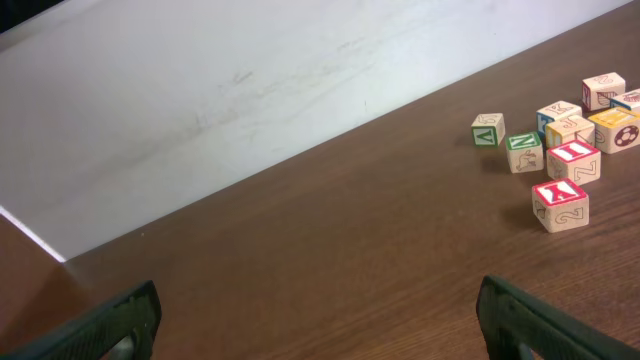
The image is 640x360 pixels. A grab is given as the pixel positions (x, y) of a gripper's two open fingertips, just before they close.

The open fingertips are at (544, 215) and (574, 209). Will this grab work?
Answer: No

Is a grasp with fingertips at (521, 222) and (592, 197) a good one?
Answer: Yes

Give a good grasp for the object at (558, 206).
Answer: [[527, 221], [592, 203]]

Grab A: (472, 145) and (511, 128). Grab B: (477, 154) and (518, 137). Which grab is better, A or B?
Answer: A

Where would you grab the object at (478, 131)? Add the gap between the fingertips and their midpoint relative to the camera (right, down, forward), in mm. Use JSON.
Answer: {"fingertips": [[469, 136], [512, 136]], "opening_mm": 52, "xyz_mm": [219, -58, 419]}

